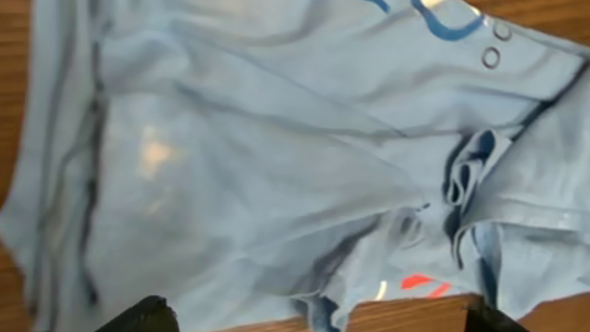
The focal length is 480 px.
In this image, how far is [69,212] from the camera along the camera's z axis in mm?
243

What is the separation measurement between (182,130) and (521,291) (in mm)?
255

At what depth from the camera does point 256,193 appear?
0.278m

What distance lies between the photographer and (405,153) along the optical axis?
0.306 meters

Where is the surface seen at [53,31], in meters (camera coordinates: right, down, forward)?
(-0.119, -0.066, 0.239)

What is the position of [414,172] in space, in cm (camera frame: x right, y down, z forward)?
(7.8, 0.4, 30.6)

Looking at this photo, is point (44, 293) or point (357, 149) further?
point (357, 149)

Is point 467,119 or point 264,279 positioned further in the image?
point 467,119

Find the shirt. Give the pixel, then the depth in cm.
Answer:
[261, 137], 27.7 cm

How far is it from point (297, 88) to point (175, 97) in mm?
70

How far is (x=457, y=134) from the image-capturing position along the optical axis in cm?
31.7

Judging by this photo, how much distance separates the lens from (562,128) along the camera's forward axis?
343 mm

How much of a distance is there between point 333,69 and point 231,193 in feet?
0.313

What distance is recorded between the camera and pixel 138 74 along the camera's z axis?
9.96 inches

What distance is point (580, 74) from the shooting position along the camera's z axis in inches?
13.61

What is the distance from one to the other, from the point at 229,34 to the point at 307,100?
0.192ft

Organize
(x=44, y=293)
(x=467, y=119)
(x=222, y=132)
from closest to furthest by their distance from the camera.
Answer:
(x=44, y=293)
(x=222, y=132)
(x=467, y=119)

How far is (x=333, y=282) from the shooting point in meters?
0.260
